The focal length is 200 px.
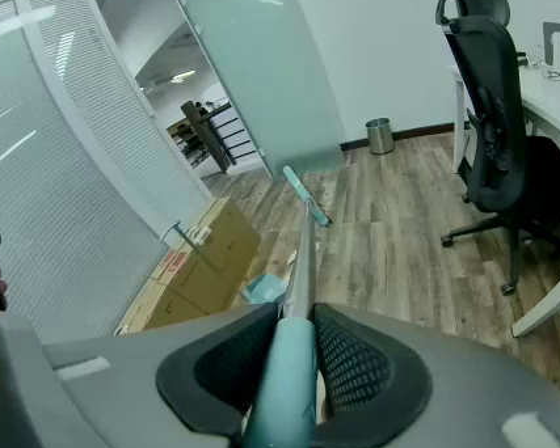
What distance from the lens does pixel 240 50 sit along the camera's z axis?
4.509ft

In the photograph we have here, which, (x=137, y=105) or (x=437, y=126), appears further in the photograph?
(x=437, y=126)

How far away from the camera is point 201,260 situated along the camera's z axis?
108.1 centimetres

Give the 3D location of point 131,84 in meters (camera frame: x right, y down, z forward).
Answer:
(-0.963, -0.855, 0.930)

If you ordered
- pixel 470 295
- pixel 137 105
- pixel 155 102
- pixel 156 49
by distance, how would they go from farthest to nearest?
pixel 155 102 → pixel 156 49 → pixel 137 105 → pixel 470 295

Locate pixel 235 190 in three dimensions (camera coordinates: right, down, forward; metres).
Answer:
(-0.581, -0.428, 2.519)

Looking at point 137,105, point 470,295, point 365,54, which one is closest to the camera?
point 470,295

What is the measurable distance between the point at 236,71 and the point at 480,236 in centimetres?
224.7

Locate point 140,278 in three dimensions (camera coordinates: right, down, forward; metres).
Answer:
(-0.810, 0.324, 1.028)

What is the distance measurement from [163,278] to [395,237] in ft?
4.259

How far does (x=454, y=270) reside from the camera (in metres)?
0.742

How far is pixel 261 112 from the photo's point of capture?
5.772 feet

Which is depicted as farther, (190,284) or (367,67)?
(367,67)

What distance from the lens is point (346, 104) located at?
1656mm

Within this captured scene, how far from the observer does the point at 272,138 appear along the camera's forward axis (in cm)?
193.0

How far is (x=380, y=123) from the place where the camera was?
1.628m

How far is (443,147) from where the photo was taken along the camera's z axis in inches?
52.57

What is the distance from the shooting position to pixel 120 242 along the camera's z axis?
947mm

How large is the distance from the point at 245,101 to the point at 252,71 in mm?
304

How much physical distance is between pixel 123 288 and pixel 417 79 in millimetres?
2669

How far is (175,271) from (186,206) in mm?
541

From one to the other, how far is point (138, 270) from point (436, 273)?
5.208 feet
